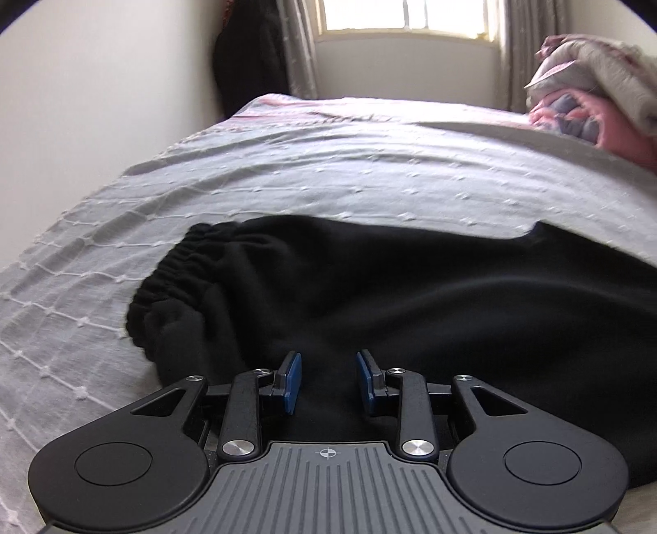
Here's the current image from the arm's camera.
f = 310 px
**Question:** Need depth of the spot at column 162, row 165 from the camera. In meters, please. Roughly is fine. Digits only.
**Answer:** 0.61

**Question:** what is distance of the spot at column 112, row 368 to the camera
In meters, please. Roughly is fine. Digits only.
**Answer:** 0.20

**Question:** Is the spot at column 492, row 126 out past 0.4m from the camera? (Y/N)
**Answer:** Y

**Question:** distance camera the spot at column 105, row 282
In meters, please. Roughly is fine. Digits only.
**Answer:** 0.29

**Question:** What distance separates the spot at column 393, row 42 from the spot at column 162, row 165? In meters, please. Roughly is fine. Digits only.
**Answer:** 2.04

**Question:** From the camera, how far is the spot at column 212, row 279? In meters, please. Roughly is fine. Digits only.
**Answer:** 0.19

**Question:** Report the point-to-point distance between the spot at column 78, row 326 and the spot at column 212, row 279. In meters, please. Roughly is fine. Digits only.
**Answer:** 0.19

